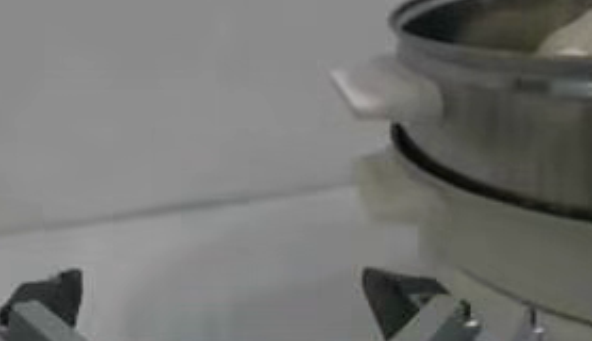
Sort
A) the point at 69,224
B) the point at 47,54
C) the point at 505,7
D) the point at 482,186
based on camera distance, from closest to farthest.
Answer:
the point at 482,186, the point at 505,7, the point at 47,54, the point at 69,224

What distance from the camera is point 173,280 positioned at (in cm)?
59.8

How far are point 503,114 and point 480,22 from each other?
18.4 cm

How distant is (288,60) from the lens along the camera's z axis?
2.282ft

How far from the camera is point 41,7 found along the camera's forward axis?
632mm

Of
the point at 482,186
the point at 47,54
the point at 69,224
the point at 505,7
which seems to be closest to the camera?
the point at 482,186

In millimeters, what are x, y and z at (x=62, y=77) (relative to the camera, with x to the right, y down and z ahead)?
(-230, -91, 661)

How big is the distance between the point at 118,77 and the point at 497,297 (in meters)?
0.435

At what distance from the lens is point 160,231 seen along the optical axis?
686mm

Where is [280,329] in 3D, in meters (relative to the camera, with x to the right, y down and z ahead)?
(-0.014, 0.115, 0.523)

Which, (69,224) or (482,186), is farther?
(69,224)

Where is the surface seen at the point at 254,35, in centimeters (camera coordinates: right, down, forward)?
(-4.2, -13.2, 68.0)

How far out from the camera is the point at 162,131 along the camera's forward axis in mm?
698

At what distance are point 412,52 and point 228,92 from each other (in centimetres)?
34.2

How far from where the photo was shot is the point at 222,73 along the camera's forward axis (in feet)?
2.258

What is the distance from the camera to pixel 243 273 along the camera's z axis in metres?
0.602

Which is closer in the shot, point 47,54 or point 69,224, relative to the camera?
point 47,54

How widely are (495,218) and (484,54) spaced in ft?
0.253

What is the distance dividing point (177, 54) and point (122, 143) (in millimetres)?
108

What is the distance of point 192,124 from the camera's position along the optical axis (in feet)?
2.299

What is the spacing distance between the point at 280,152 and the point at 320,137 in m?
0.044

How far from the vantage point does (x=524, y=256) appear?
1.139ft
